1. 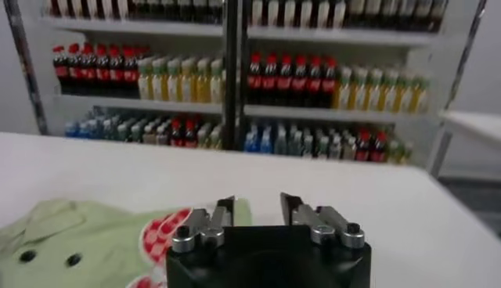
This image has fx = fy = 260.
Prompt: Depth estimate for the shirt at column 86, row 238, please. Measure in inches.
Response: Roughly 12.6 in.

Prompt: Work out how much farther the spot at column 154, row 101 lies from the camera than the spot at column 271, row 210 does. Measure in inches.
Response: Roughly 35.2 in.

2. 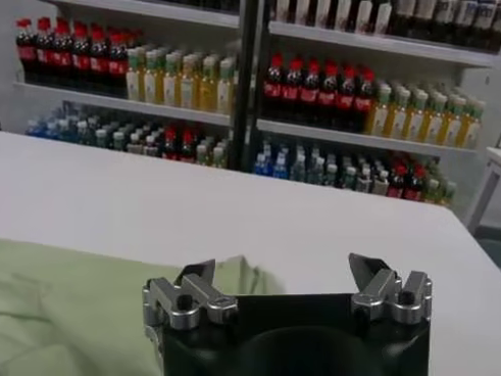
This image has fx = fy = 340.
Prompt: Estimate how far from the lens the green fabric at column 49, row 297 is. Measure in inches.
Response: Roughly 13.5 in.

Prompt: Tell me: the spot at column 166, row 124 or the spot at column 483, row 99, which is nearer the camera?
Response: The spot at column 483, row 99.

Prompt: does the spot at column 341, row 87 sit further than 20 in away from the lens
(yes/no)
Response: Yes.

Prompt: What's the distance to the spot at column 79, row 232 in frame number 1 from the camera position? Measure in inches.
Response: Roughly 13.1 in.

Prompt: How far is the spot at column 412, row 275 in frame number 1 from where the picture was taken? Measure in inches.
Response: Roughly 11.8 in.

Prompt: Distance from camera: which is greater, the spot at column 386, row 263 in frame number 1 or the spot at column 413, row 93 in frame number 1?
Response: The spot at column 413, row 93 in frame number 1.

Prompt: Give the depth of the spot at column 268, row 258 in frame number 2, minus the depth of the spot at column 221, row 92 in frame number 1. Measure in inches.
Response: -32.8 in.

